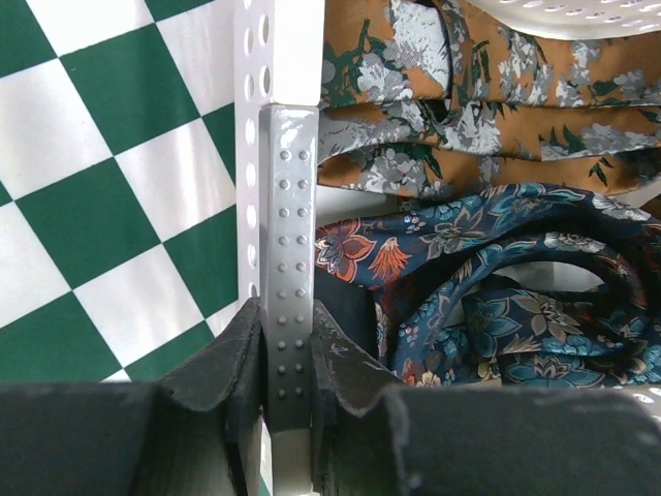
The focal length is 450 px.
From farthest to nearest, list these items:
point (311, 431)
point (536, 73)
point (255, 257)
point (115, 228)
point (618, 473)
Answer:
point (536, 73) → point (115, 228) → point (255, 257) → point (311, 431) → point (618, 473)

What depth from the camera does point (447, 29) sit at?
16.8 centimetres

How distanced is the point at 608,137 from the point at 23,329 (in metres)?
0.272

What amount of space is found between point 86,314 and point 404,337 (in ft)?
0.435

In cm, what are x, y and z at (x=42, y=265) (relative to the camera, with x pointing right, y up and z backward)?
(-10.5, -0.6, -15.2)

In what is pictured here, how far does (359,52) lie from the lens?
0.502 ft

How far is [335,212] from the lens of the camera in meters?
0.207

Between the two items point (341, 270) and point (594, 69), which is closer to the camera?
point (341, 270)

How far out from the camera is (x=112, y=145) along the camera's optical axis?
160 mm

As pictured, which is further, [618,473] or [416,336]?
[416,336]

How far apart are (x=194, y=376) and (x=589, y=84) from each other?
0.757 ft

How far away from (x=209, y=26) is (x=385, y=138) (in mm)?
83

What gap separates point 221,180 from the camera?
18.2 cm

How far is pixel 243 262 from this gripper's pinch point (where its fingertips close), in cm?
2.5

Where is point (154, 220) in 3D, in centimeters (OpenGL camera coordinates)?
(-7.0, 1.1, -17.0)

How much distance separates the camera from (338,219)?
0.683ft

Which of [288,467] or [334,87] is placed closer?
[288,467]

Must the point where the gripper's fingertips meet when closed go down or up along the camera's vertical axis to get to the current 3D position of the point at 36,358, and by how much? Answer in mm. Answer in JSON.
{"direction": "down", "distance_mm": 21}

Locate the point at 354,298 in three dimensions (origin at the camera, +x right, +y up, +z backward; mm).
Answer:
(10, -22, -200)

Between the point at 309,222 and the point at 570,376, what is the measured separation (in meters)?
0.181

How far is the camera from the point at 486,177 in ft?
0.691

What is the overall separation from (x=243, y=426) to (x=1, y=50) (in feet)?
0.501

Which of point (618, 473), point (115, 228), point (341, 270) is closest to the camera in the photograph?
point (618, 473)

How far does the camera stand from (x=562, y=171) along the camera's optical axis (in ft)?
0.756

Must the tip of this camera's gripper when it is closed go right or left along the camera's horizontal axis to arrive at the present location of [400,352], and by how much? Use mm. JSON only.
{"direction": "right", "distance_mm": 46}

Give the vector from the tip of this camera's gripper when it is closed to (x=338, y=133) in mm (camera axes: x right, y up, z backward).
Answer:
(18, 61, -11)

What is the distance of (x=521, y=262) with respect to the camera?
221 mm
